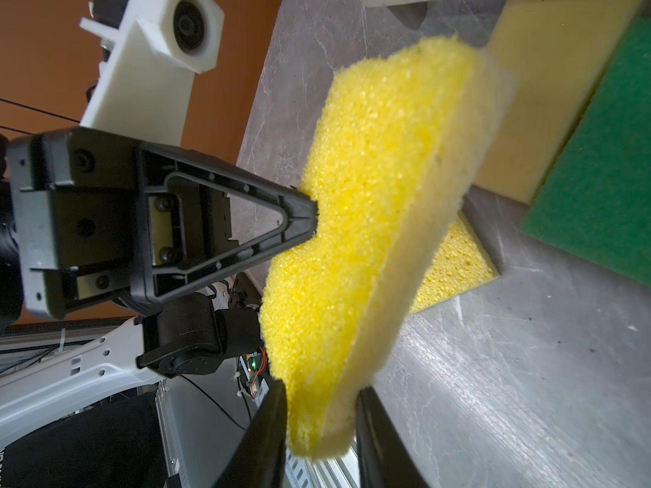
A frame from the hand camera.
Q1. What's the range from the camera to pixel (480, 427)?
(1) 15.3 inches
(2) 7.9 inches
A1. 2

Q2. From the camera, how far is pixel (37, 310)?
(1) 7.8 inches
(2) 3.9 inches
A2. 2

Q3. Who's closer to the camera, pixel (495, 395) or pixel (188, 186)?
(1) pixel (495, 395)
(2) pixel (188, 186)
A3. 2

